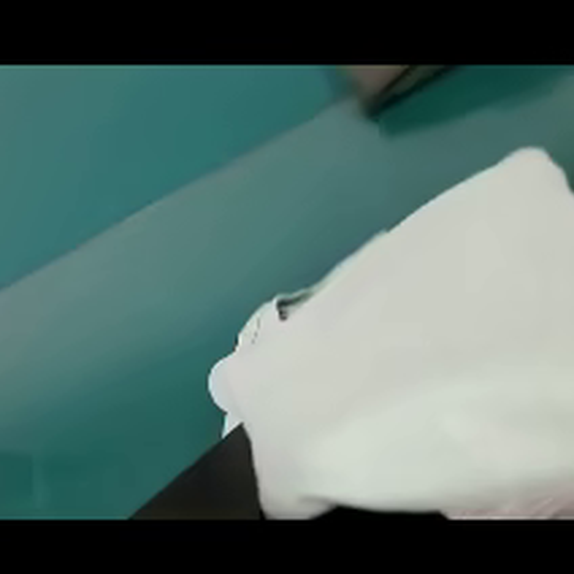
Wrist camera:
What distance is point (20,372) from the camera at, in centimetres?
53.6

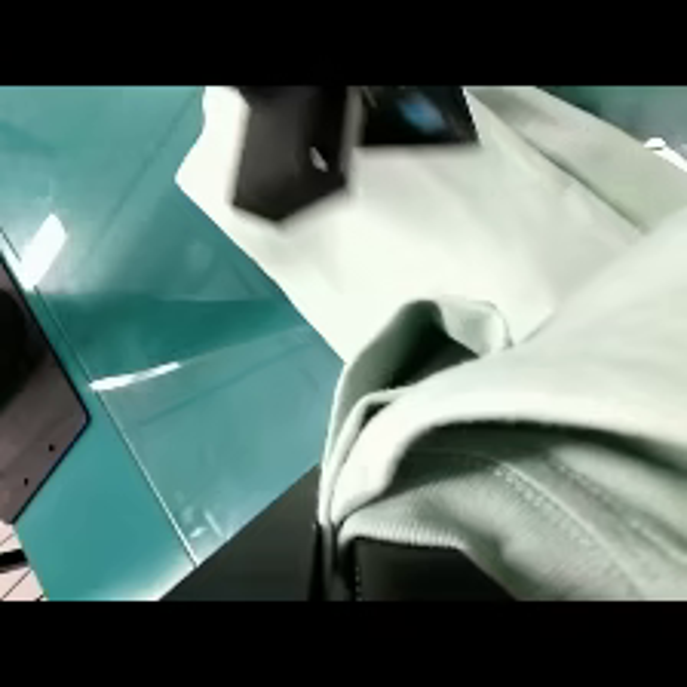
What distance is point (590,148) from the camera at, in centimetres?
36.4

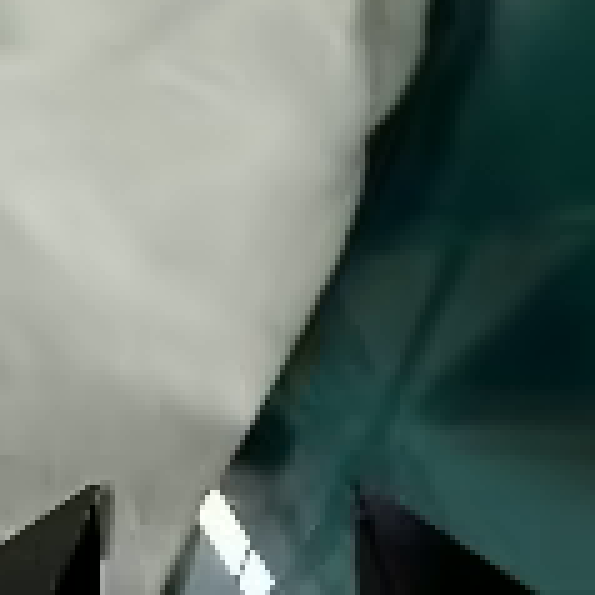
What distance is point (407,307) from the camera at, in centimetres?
18.4

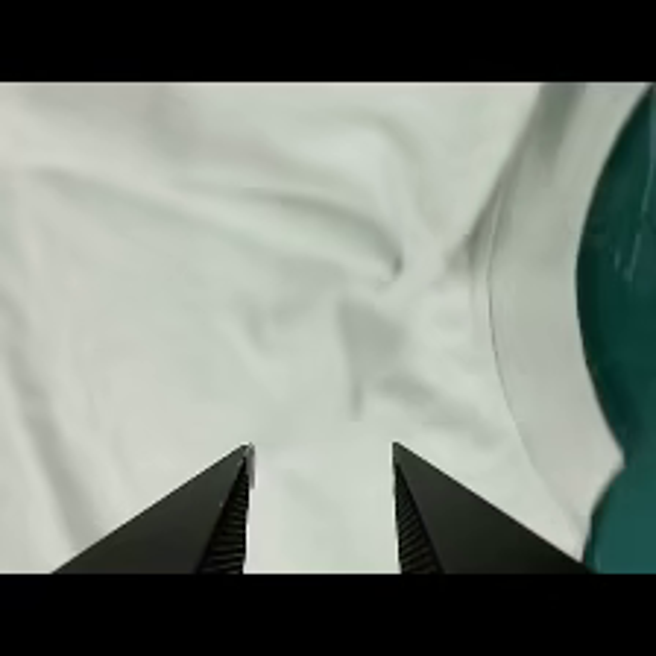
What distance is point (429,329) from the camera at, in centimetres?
26.2

